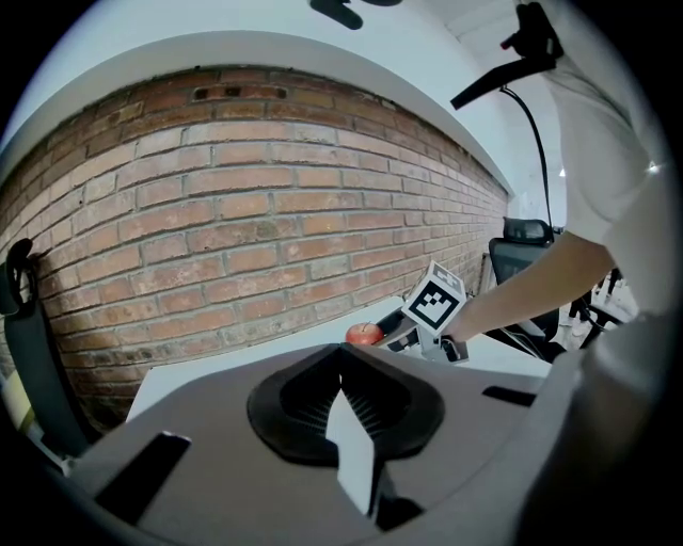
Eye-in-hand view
Prompt: how far away is the point at <446, 224> from the camera in this shot
[cm] Return JSON.
Response: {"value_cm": 68.7}

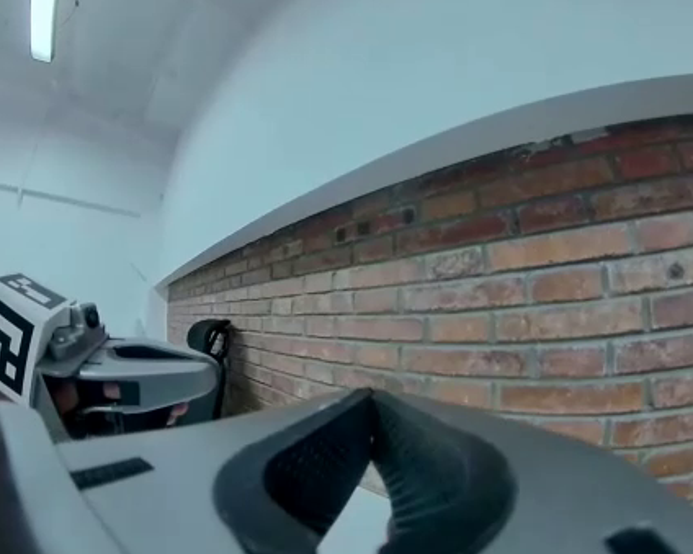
Prompt: how far away is the point at <193, 298> from the camera in this shot
[cm] Return JSON.
Response: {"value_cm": 143.9}

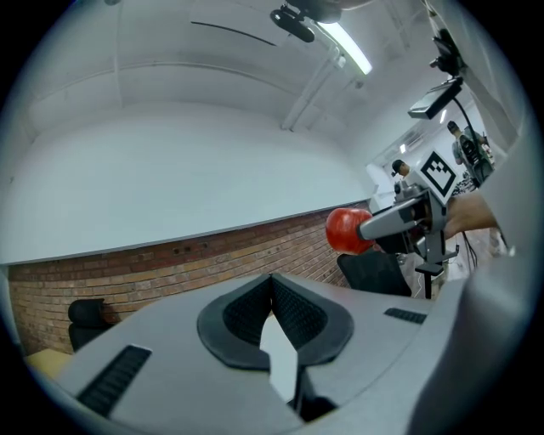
Prompt: how far away is the point at <329, 252> from the camera in this shot
[cm] Return JSON.
Response: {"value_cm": 129.4}

